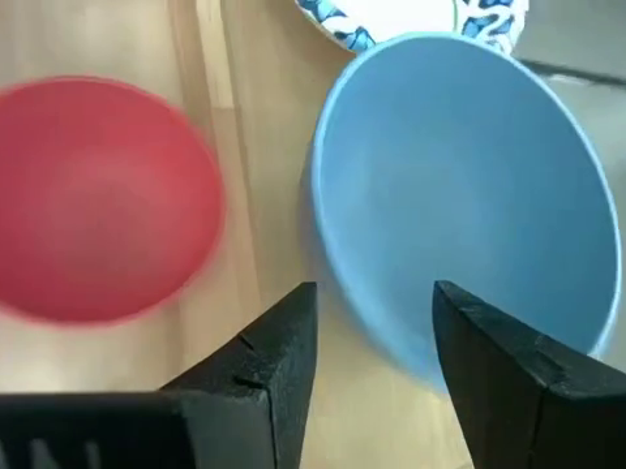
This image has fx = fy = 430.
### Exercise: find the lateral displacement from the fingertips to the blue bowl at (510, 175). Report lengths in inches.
2.8 in to the right

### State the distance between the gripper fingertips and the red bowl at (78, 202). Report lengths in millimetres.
roughly 269 mm

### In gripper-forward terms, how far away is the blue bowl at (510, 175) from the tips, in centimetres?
roughly 10.7 cm

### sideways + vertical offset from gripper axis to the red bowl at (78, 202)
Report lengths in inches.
7.7 in to the left, 1.1 in down

